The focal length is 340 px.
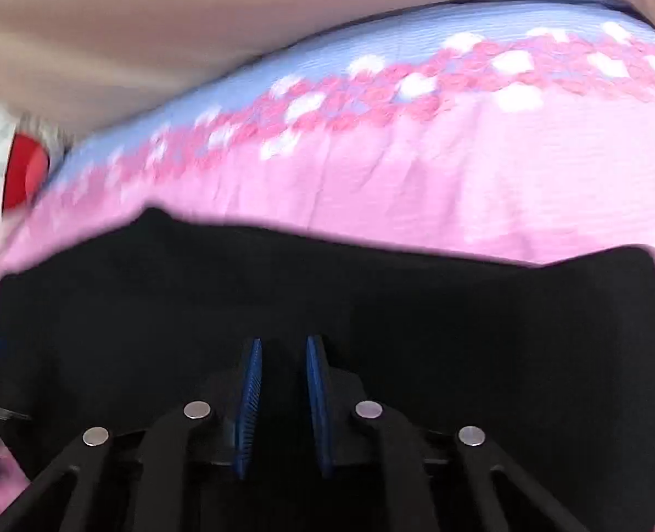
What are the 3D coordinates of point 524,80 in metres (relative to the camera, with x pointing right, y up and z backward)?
(0.160, 0.142, -0.204)

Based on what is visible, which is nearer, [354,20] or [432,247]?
[432,247]

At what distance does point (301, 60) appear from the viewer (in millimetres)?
330

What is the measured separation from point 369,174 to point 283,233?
6.7cm

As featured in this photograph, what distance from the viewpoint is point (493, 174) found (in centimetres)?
17.3

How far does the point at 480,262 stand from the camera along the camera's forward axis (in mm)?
146

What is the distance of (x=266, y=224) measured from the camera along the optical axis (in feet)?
0.69

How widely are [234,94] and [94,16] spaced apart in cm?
19.7

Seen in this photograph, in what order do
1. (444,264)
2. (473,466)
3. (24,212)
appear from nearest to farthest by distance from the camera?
(473,466) < (444,264) < (24,212)

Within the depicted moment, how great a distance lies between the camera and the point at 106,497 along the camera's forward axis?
4.7 centimetres

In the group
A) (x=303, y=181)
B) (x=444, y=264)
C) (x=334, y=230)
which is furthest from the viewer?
(x=303, y=181)

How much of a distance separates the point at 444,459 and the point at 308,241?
0.13m

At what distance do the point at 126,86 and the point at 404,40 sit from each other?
1.201 ft

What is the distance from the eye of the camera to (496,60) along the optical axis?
22.6 centimetres

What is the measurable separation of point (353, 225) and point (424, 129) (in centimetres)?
9.0

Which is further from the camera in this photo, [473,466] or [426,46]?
[426,46]

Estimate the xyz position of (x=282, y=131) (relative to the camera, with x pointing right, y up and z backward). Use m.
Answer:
(-0.036, 0.114, -0.270)

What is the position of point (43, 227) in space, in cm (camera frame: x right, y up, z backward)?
(-45.7, 6.3, -40.4)

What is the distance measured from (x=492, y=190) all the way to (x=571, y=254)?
57 mm

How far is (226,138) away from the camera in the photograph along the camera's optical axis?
30.1cm

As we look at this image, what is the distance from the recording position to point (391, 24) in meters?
0.29

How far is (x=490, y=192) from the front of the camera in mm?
167

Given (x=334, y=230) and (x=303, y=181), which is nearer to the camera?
(x=334, y=230)
